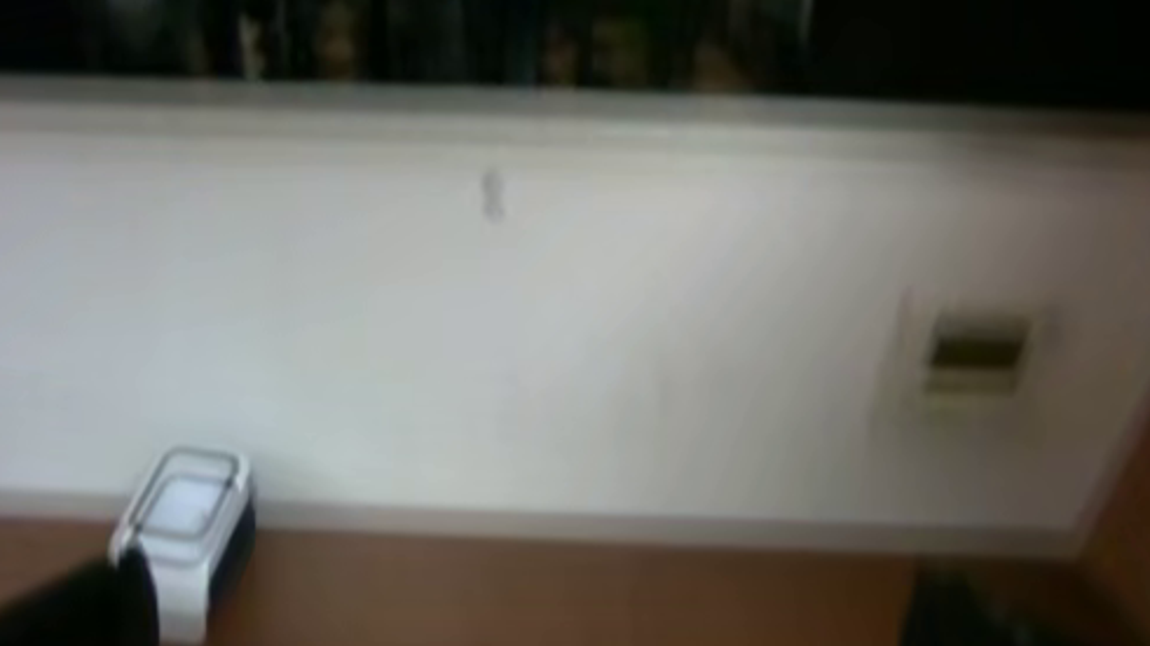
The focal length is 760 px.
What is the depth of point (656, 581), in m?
0.692
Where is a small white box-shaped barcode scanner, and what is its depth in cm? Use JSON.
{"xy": [193, 518], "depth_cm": 63.4}
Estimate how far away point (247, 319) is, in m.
0.640
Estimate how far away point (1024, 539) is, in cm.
73.5
